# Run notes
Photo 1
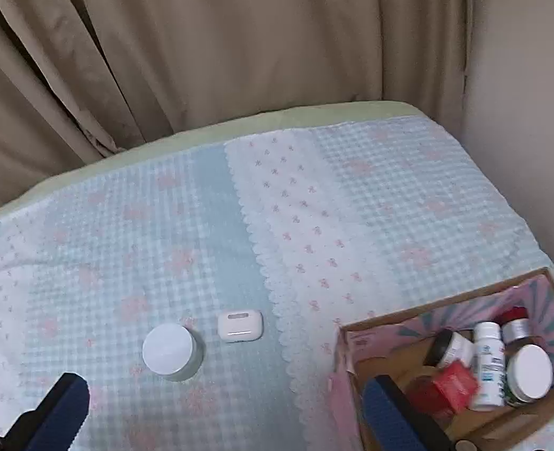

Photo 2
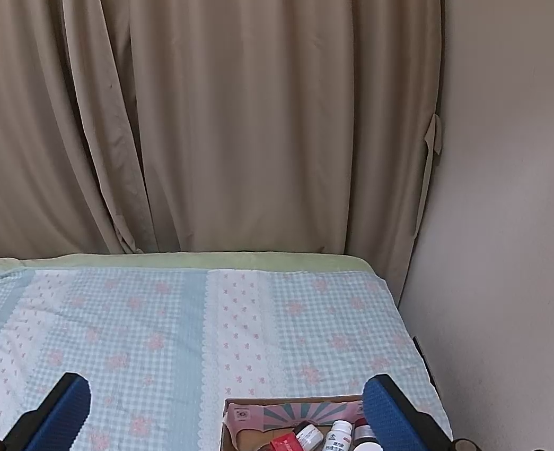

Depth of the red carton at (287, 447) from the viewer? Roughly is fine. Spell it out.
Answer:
Three hundred ninety-three millimetres.
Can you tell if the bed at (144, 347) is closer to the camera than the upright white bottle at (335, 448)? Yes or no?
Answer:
No.
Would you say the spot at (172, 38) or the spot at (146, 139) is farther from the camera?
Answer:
The spot at (146, 139).
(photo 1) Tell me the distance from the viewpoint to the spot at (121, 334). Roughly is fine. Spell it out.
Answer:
Three hundred ninety-nine millimetres.
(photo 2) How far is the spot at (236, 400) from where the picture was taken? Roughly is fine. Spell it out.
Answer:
Four hundred seventy millimetres.
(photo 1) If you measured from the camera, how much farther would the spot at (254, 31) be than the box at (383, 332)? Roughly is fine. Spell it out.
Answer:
Two hundred ninety-four millimetres.
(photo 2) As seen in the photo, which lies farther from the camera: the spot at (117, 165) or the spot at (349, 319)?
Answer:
The spot at (117, 165).
